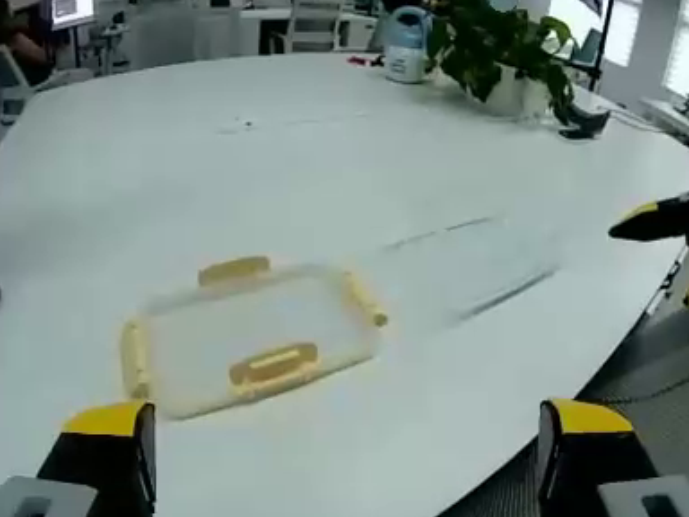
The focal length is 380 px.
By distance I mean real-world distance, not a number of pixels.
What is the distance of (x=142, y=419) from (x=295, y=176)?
410 mm

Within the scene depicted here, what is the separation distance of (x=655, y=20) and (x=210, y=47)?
5828mm

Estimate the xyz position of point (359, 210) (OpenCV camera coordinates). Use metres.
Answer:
(0.017, -0.053, 0.426)

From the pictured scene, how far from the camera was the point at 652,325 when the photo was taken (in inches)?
11.55

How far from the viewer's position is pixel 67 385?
0.214m

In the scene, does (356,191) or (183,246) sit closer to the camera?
(183,246)

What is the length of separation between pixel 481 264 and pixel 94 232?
1.359 ft

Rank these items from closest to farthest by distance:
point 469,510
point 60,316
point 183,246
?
point 469,510 < point 60,316 < point 183,246

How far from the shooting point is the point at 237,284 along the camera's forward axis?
319 mm

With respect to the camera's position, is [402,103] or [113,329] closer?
[113,329]

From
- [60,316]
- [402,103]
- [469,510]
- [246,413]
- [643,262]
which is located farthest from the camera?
[402,103]

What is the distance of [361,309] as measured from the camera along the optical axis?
0.311 metres

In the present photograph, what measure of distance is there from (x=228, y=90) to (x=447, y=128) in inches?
18.62

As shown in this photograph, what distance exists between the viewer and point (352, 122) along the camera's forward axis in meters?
0.645

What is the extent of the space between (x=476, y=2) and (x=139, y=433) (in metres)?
0.977

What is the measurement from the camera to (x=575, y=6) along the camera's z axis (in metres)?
4.081

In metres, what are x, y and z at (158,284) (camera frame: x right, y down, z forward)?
(-0.163, 0.025, 0.306)

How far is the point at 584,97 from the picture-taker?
4.314 ft

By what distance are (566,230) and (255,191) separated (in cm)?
40.3

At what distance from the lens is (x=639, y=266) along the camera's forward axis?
15.68 inches

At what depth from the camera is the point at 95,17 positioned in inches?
87.16

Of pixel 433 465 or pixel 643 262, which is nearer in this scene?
pixel 433 465

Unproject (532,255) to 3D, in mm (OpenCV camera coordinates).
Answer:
(211, 0, 393)
